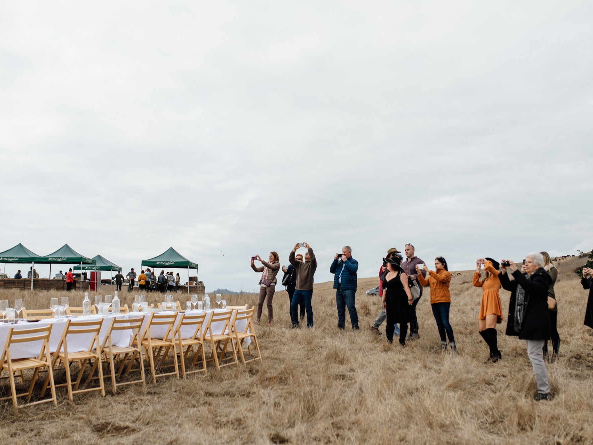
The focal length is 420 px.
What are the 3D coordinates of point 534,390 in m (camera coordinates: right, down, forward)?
(2.75, 1.95, 4.80)

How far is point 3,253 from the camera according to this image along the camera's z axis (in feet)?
74.9

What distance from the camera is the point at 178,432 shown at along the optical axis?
3911 millimetres

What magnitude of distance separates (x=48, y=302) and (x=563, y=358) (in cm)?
1485

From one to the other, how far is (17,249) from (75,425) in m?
23.3

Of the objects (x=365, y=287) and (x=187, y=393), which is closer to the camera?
(x=187, y=393)

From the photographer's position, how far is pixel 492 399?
4.59m

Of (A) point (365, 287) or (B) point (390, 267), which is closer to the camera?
(B) point (390, 267)

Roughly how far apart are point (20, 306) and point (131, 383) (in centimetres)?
189

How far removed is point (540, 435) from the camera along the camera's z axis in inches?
142

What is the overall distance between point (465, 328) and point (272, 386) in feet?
19.3

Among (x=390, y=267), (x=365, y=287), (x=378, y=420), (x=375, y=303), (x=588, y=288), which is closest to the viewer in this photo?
(x=378, y=420)

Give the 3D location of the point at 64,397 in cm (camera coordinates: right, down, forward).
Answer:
(-264, 200, 481)

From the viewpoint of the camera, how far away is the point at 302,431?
3.90 m

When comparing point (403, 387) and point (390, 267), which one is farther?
point (390, 267)

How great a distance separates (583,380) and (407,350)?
2535 millimetres

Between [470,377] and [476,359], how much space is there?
111cm

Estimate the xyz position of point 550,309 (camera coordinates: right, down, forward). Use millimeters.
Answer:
(3666, 1262, 5990)

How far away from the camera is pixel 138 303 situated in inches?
263

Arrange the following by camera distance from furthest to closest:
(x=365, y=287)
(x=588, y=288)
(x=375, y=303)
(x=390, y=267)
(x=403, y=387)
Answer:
1. (x=365, y=287)
2. (x=375, y=303)
3. (x=390, y=267)
4. (x=588, y=288)
5. (x=403, y=387)

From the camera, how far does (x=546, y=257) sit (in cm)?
590

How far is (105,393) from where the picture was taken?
5.10 m

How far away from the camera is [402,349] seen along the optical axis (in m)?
7.21
